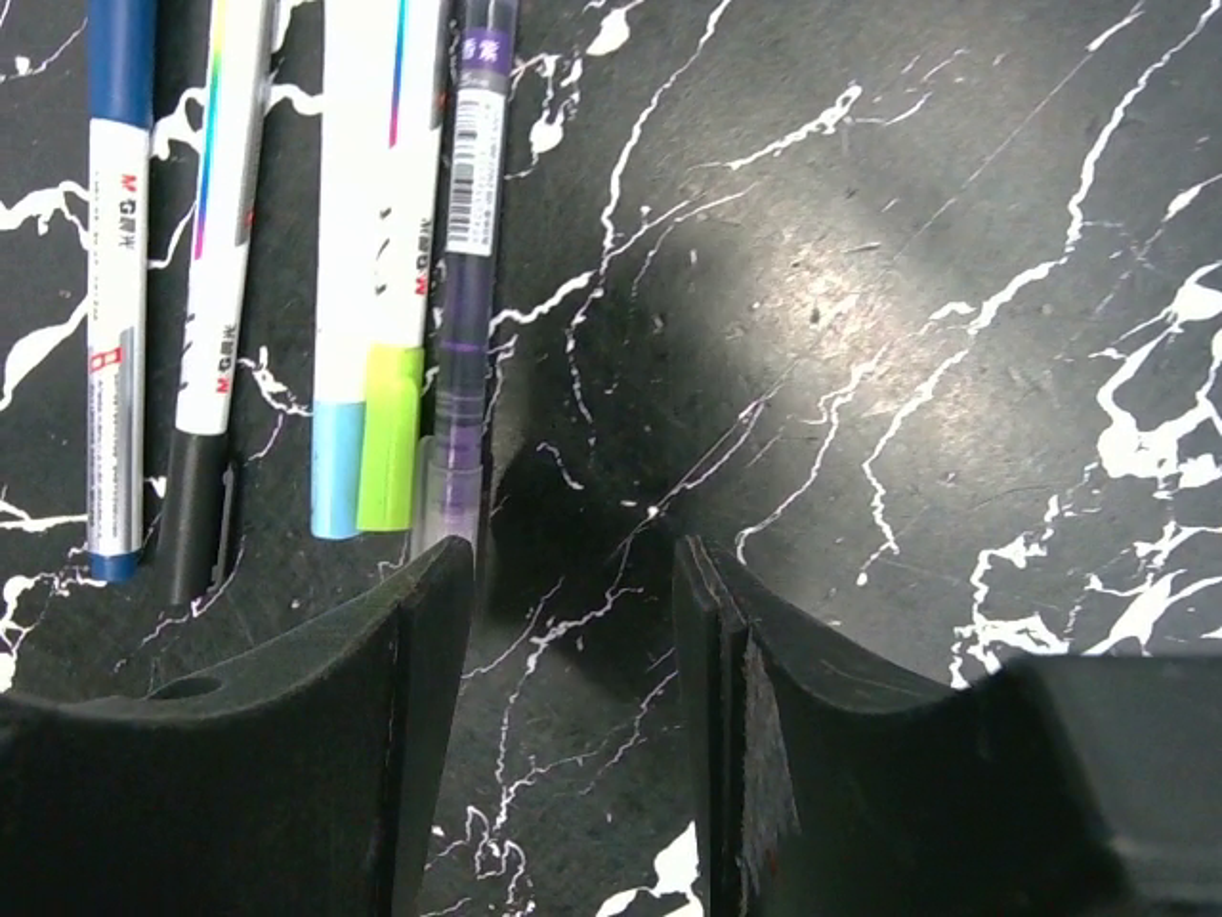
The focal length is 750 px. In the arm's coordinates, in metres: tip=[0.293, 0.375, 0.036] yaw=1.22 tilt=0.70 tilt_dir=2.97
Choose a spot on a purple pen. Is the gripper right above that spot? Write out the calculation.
Purple pen: pixel (482, 104)
Going straight down, the gripper lands at: (585, 526)
Gap right in the image ≈ -0.018 m
Gap up in the image ≈ 0.084 m
Image right, in the arm's axes = (cos(yaw), sin(yaw)) = (cos(1.22), sin(1.22)) = (0.344, 0.939)
Image up, in the arm's axes = (-sin(yaw), cos(yaw)) = (-0.939, 0.344)
Move = gap right × image right + gap up × image up = -0.018 × (0.344, 0.939) + 0.084 × (-0.939, 0.344) = (-0.085, 0.012) m
New position = tip + move = (0.293, 0.375) + (-0.085, 0.012) = (0.208, 0.387) m
Distance to move = √((-0.085)² + 0.012²) = 0.086 m
Lined up (within 0.02 m)? 0.086 ≥ 0.02, so no
